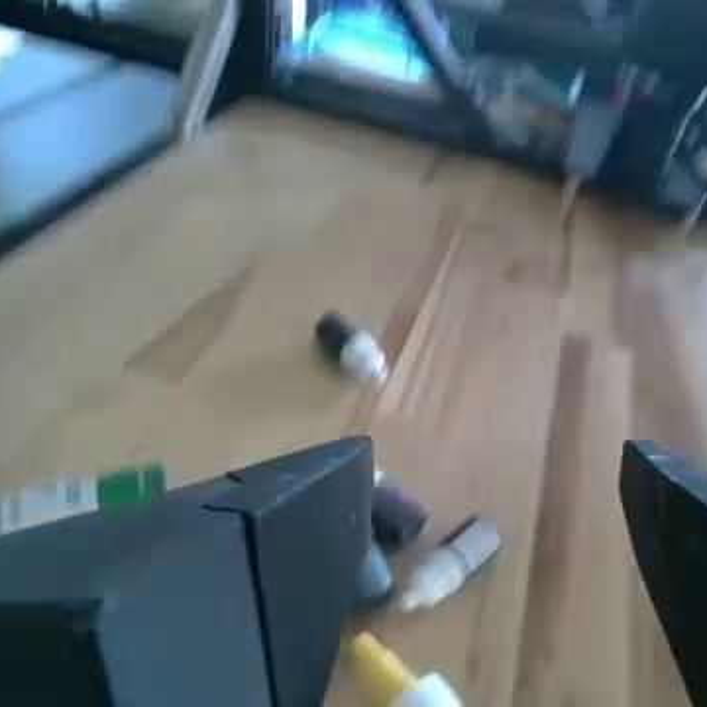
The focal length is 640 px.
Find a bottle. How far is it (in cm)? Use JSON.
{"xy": [466, 548], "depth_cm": 25.0}
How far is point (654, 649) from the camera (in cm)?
25.0
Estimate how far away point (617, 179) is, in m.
0.56
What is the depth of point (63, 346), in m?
0.31
